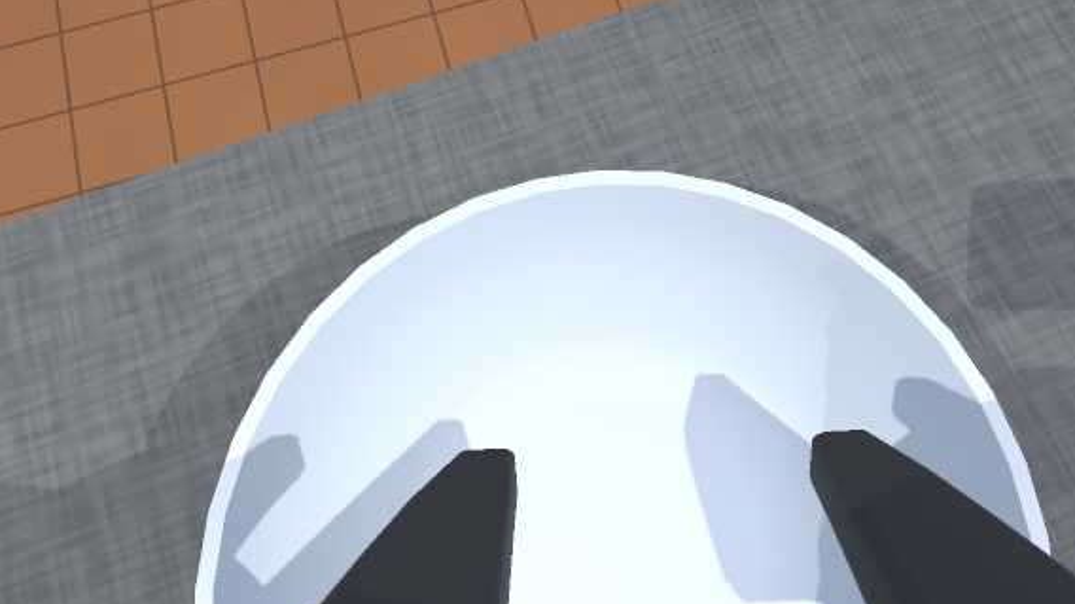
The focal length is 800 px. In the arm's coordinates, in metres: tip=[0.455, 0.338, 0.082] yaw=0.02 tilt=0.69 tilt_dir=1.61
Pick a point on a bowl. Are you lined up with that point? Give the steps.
Bowl: pixel (627, 462)
Going straight down, the gripper lands at: (642, 482)
Offset right in the image ≈ -0.003 m
Offset up in the image ≈ 0.005 m
Image right, in the arm's axes = (cos(yaw), sin(yaw)) = (cos(0.02), sin(0.02)) = (1.000, 0.020)
Image up, in the arm's axes = (-sin(yaw), cos(yaw)) = (-0.020, 1.000)
Move = offset right · image right + offset up · image up = -0.003 · (1.000, 0.020) + 0.005 · (-0.020, 1.000) = (-0.003, 0.005) m
Goal = tip + move = (0.455, 0.338) + (-0.003, 0.005) = (0.452, 0.343) m
Length of the move = √((-0.003)² + 0.005²) = 0.006 m
Lined up (within 0.02 m)? 0.006 < 0.02, so yes
